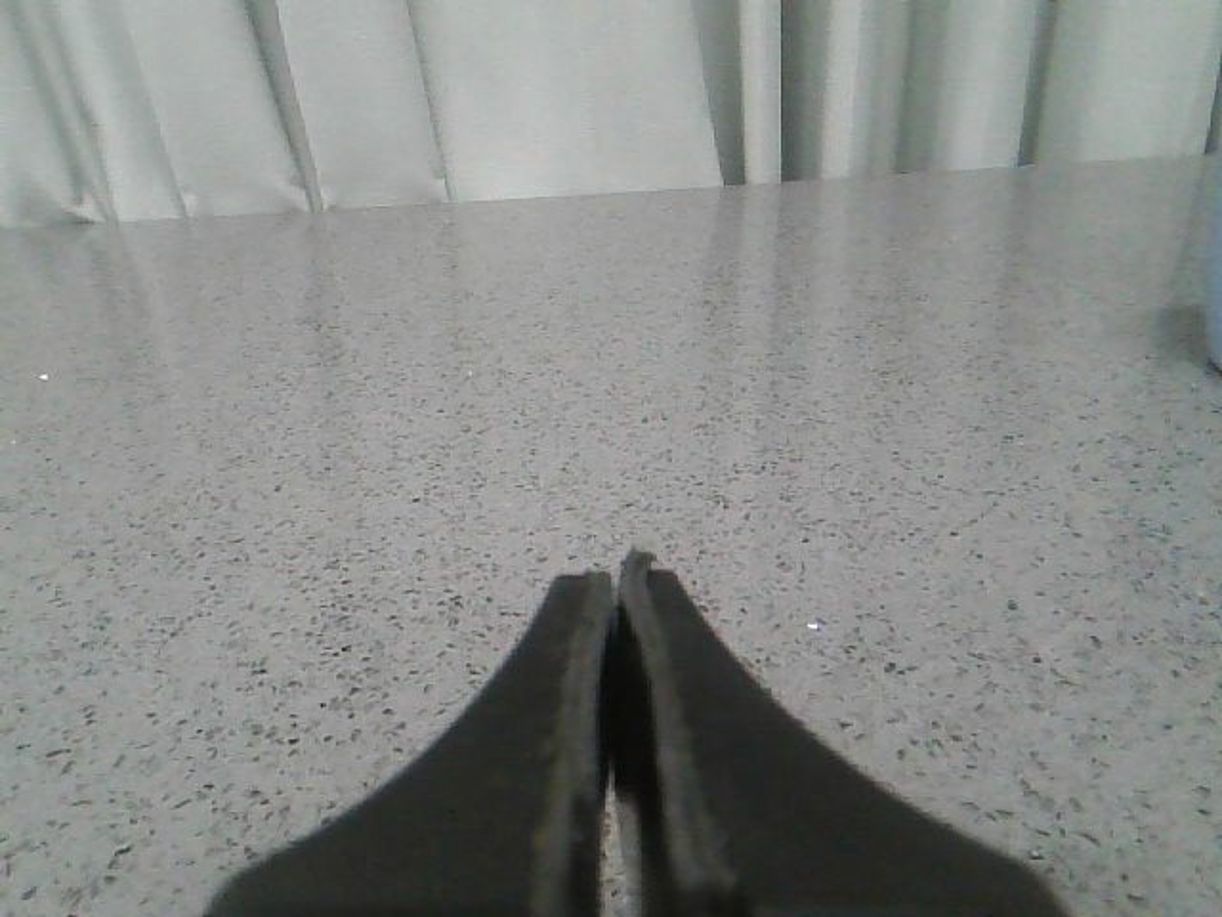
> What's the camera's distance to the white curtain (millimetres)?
627
